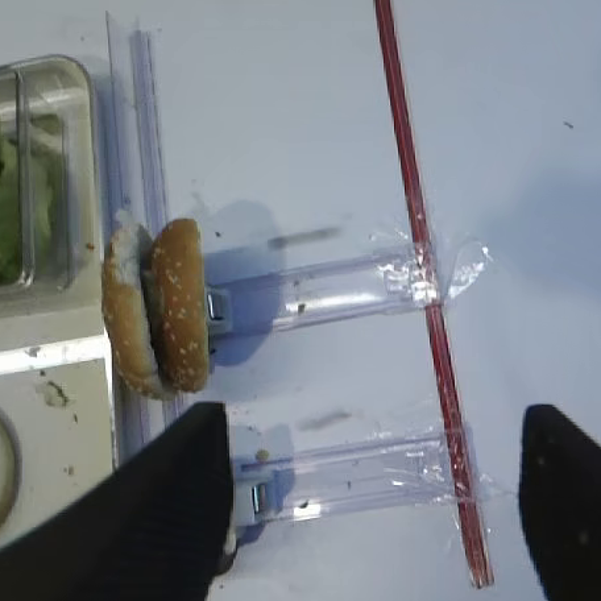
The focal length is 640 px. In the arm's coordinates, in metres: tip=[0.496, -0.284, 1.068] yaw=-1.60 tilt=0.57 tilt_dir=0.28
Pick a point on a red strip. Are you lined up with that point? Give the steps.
Red strip: pixel (447, 390)
Where the gripper would land: (457, 403)
Gap right in the picture ~ -0.005 m
Gap up in the picture ~ 0.007 m
Picture right, in the arm's axes = (cos(yaw), sin(yaw)) = (cos(-1.60), sin(-1.60)) = (-0.029, -1.000)
Picture up, in the arm's axes = (-sin(yaw), cos(yaw)) = (1.000, -0.029)
Move = gap right * picture right + gap up * picture up = -0.005 * (-0.029, -1.000) + 0.007 * (1.000, -0.029) = (0.007, 0.005) m
Target = tip + move = (0.496, -0.284) + (0.007, 0.005) = (0.503, -0.279) m
Length of the move = sqrt(0.007**2 + 0.005**2) = 0.009 m
Lined up (within 0.02 m)? 0.009 < 0.02, so yes
